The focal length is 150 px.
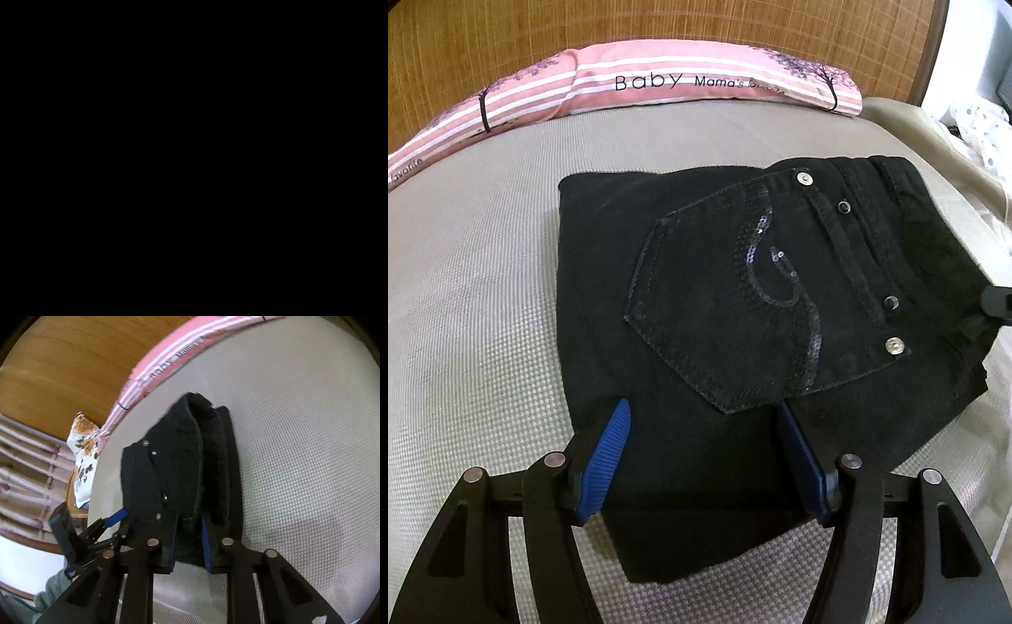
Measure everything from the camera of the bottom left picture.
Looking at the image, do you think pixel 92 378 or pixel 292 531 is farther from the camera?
pixel 92 378

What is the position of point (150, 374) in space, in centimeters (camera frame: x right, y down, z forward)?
(-12.3, -32.8, 37.2)

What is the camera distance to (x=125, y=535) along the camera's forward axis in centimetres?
20.7

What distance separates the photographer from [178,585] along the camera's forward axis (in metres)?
0.165

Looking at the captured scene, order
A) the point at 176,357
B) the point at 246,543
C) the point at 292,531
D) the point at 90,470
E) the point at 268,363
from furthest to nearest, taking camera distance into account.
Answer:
1. the point at 90,470
2. the point at 176,357
3. the point at 268,363
4. the point at 246,543
5. the point at 292,531

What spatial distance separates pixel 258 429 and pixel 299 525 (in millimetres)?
117

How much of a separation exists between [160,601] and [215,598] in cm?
11.4

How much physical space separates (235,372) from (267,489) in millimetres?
219

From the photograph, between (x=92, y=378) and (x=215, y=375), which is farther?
(x=92, y=378)

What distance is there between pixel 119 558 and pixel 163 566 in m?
0.025

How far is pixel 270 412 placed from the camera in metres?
0.152

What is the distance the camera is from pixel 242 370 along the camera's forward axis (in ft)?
0.650

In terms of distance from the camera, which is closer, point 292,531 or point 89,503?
point 292,531

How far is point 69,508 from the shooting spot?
0.816m

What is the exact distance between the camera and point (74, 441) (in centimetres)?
80.0

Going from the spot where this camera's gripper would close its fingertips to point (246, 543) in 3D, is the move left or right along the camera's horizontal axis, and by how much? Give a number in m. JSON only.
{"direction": "right", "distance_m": 0.059}

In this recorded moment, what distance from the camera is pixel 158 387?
41.4cm

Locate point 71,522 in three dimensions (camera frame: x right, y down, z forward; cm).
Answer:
(-20.3, 7.8, 18.5)

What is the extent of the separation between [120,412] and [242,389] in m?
0.511

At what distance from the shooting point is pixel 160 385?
0.407m

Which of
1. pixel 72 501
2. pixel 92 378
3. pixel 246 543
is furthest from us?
pixel 72 501

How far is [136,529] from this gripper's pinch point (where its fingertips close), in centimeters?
13.3

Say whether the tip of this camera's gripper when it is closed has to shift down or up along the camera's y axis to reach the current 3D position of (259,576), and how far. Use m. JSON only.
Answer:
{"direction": "down", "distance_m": 0.019}

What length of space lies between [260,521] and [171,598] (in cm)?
17.4

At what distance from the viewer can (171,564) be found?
2.59 inches

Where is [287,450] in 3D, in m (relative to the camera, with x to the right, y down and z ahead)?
(0.105, -0.028, 0.128)

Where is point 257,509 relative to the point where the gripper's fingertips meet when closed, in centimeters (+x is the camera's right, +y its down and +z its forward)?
(6.9, -0.4, 0.8)
